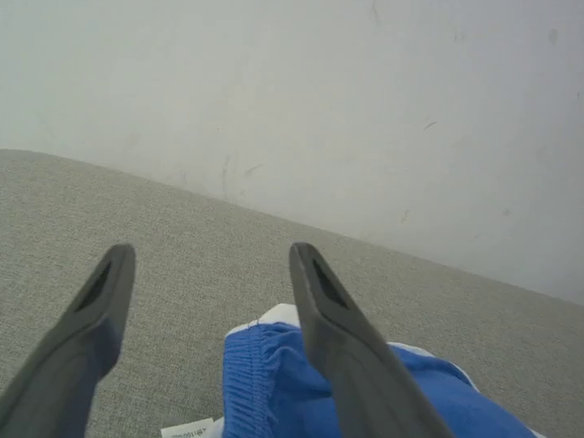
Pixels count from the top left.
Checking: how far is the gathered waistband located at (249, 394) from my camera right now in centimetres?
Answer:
16.1 centimeters
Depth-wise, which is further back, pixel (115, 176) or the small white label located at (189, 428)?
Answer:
Pixel (115, 176)
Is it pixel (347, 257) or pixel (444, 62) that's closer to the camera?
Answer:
Pixel (347, 257)
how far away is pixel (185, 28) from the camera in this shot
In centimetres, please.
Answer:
47.2 centimeters
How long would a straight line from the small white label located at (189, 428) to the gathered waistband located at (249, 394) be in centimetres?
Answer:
6.0 centimeters
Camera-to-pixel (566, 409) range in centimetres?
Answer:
30.2 centimeters
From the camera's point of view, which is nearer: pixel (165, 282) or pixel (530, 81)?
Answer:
Pixel (165, 282)
